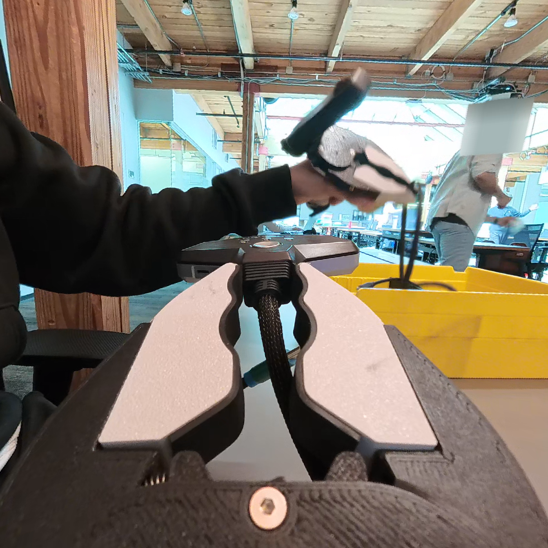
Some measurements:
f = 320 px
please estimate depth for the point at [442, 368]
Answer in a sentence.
Relative to the camera, the point at [442, 368] sits at a depth of 13.7 inches.
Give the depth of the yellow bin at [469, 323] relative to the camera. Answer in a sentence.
The yellow bin at [469, 323] is at a depth of 13.1 inches.
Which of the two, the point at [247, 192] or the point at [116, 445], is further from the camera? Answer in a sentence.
Between the point at [247, 192] and the point at [116, 445], the one lying at greater depth is the point at [247, 192].
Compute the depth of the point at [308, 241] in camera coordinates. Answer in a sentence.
Along the camera's viewing axis, the point at [308, 241] is 6.4 inches out.
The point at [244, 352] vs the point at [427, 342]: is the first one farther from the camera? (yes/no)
yes
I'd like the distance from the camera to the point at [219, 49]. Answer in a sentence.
Along the camera's viewing axis, the point at [219, 49] is 195.2 inches out.
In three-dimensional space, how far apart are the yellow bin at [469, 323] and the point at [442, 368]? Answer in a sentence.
A string stretched from the yellow bin at [469, 323] to the point at [442, 368] would measure 2.3 inches.
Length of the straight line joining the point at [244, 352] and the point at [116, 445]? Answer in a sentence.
The actual distance between the point at [244, 352] and the point at [116, 445] is close to 13.2 inches.
